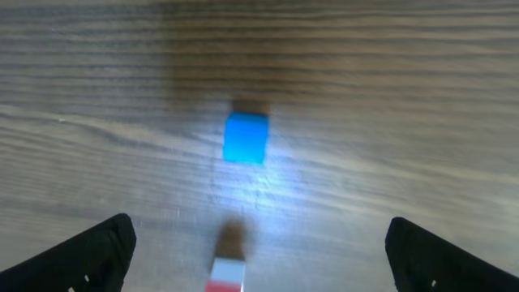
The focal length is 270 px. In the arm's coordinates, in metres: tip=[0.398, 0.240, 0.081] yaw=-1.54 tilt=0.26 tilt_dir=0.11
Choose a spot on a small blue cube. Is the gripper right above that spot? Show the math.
Small blue cube: pixel (246, 139)
Spot straight below the gripper: (263, 161)
Gap right in the image ~ -0.010 m
Gap up in the image ~ 0.021 m
Image right, in the arm's axes = (cos(yaw), sin(yaw)) = (cos(-1.54), sin(-1.54)) = (0.031, -1.000)
Image up, in the arm's axes = (-sin(yaw), cos(yaw)) = (1.000, 0.031)
Move = gap right * image right + gap up * image up = -0.010 * (0.031, -1.000) + 0.021 * (1.000, 0.031) = (0.021, 0.011) m
New position = tip + move = (0.398, 0.240) + (0.021, 0.011) = (0.419, 0.251) m
Distance to move = sqrt(0.021**2 + 0.011**2) = 0.024 m
Lined up (within 0.02 m)? 0.024 >= 0.02, so no
